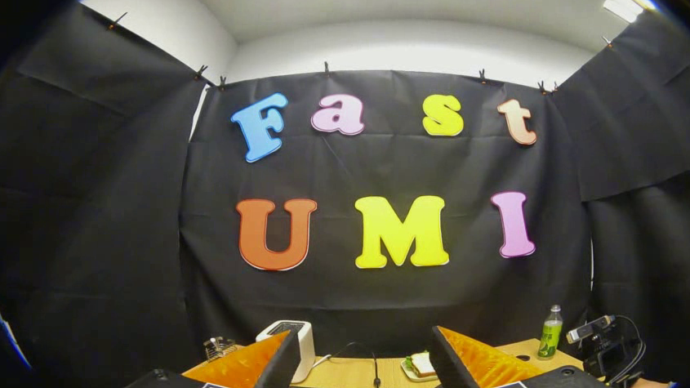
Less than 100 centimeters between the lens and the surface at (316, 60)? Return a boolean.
false
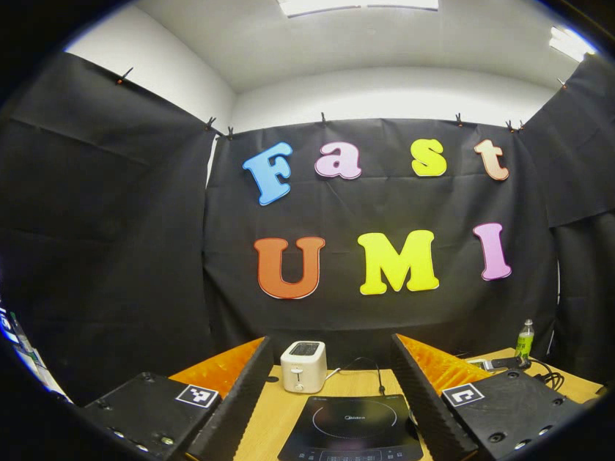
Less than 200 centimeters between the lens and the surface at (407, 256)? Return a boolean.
true
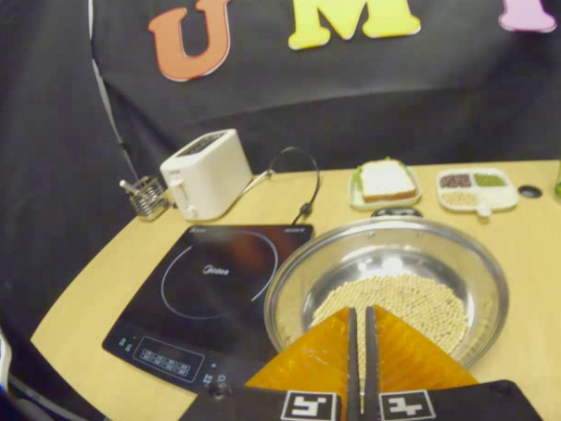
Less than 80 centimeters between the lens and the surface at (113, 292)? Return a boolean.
true
